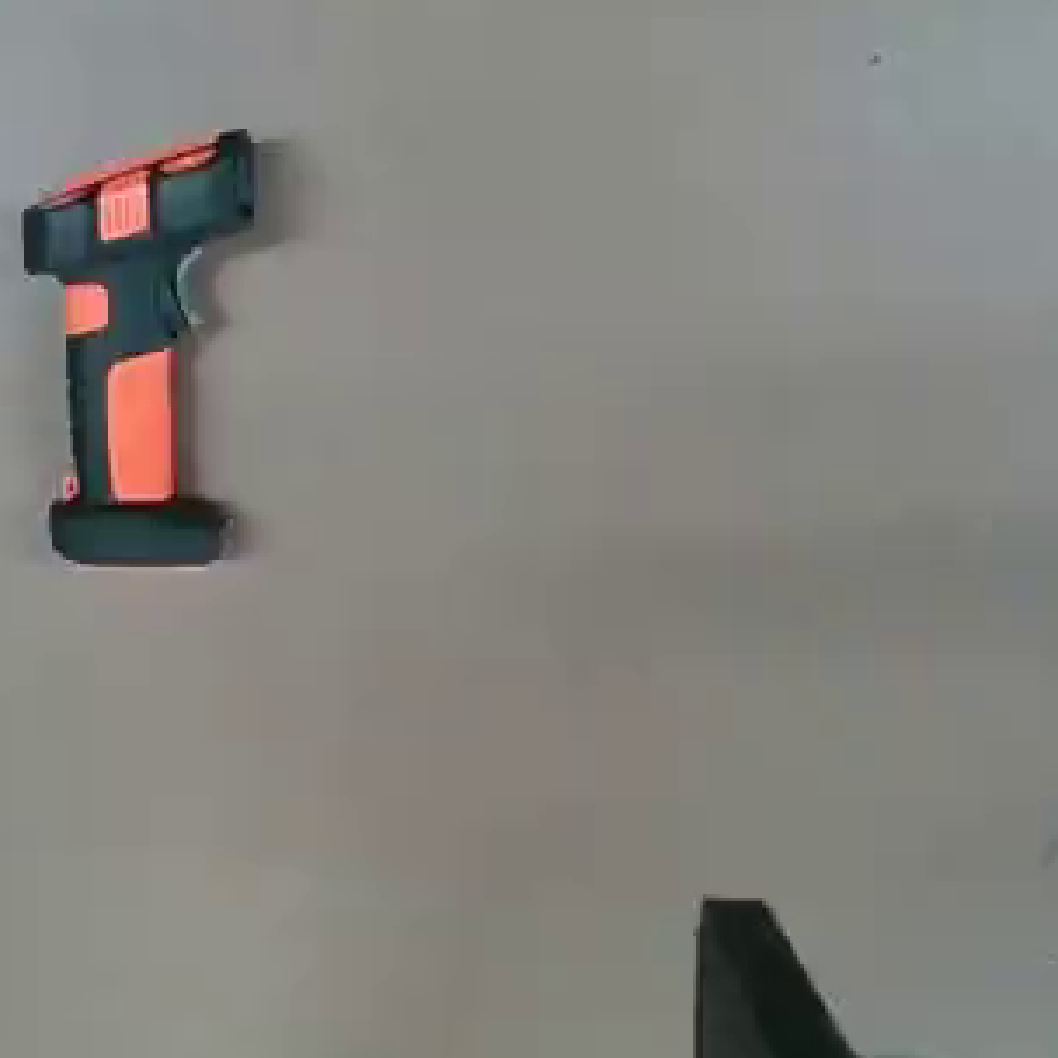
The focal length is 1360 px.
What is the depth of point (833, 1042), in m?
0.107
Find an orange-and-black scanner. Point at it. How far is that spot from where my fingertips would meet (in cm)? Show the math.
Where the fingertips would meet: pixel (307, 920), depth ≈ 15.6 cm
Orange-and-black scanner: pixel (120, 234), depth ≈ 55.8 cm
Forward = object depth − fingertip depth = 55.8 − 15.6 = 40.2 cm
Right of the fingertips ≈ -9.8 cm
Down from the fingertips ≈ -15.3 cm
Total distance = √(forward² + right² + down²) = √(40.2² + (-9.8)² + (-15.3)²) = 44.1 cm
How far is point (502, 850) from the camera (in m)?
0.667
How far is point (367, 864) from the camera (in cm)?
66.9
